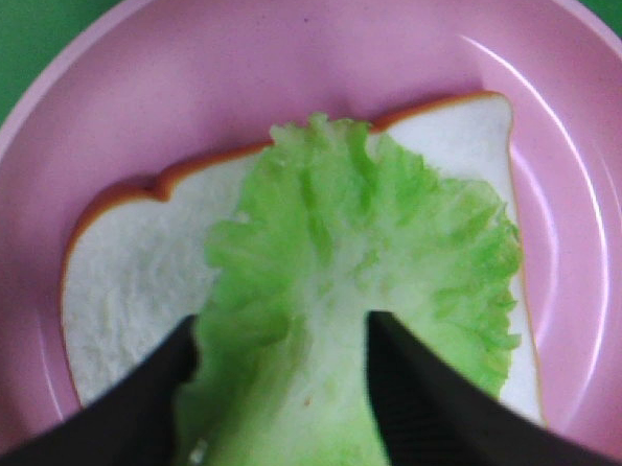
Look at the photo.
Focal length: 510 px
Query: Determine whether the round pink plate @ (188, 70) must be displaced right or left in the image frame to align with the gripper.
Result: right
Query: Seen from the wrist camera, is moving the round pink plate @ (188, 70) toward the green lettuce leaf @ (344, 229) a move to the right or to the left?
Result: right
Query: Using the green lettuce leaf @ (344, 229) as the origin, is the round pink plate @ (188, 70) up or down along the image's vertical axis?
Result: up
